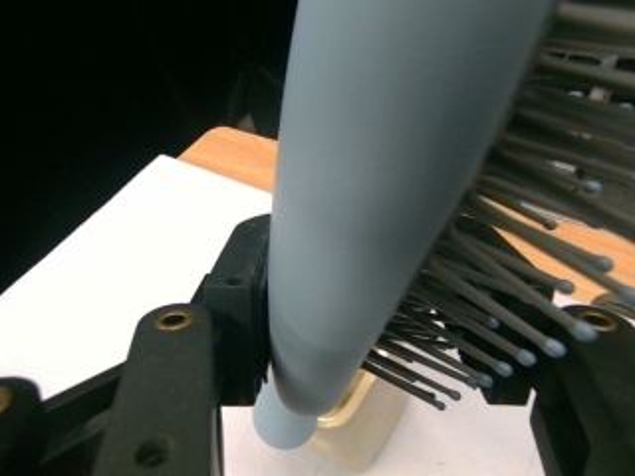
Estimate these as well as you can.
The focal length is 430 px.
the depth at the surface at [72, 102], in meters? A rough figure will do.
1.09 meters from the camera.
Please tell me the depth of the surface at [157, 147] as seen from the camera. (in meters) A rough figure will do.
The depth is 1.37 meters.
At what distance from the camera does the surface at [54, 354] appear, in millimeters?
I'd say 408 millimeters.
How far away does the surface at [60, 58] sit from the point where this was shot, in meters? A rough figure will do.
I'd estimate 1.04 meters.
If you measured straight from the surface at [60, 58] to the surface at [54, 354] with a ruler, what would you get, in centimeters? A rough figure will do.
It's about 91 centimeters.
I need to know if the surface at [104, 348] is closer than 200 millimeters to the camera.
no
